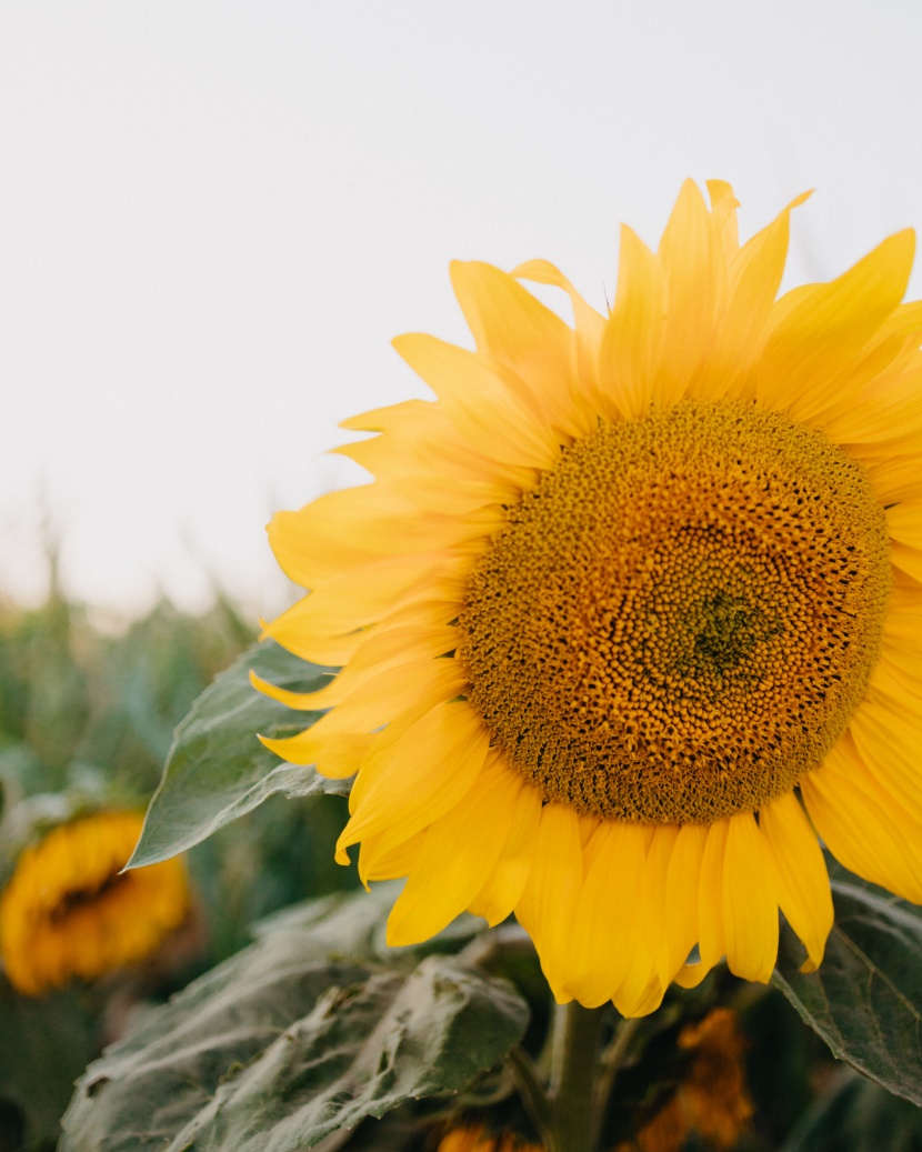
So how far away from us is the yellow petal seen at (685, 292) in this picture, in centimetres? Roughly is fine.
Approximately 38 centimetres
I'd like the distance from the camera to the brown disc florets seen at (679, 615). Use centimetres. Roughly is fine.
Approximately 40 centimetres
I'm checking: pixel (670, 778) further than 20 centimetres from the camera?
Yes
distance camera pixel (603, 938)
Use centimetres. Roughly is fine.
Approximately 41 centimetres
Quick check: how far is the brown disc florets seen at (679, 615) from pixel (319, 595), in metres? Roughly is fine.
Approximately 0.11 metres
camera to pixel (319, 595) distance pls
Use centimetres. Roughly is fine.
Approximately 38 centimetres
